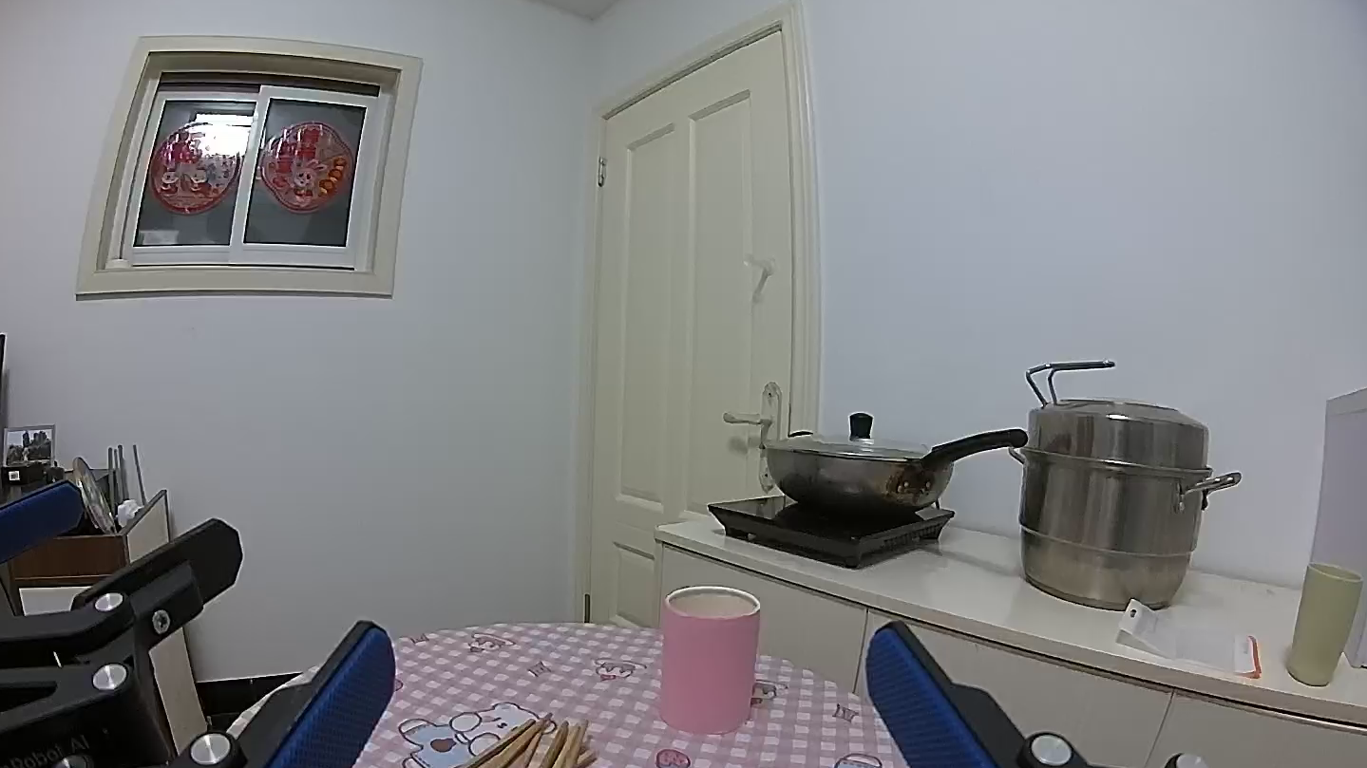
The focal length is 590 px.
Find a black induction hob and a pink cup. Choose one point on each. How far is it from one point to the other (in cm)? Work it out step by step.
Black induction hob: at (765, 520), depth ≈ 82.1 cm
Pink cup: at (707, 624), depth ≈ 43.6 cm
Difference in the image plane ≈ 13.9 cm
Depth difference = 82.1 - 43.6 = 38.5 cm
Straight-line distance = √(difference in the image plane² + depth difference²) = √(13.9² + 38.5²) = 40.9 cm
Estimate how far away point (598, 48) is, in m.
1.898
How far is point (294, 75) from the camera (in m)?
1.392
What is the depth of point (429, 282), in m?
1.703
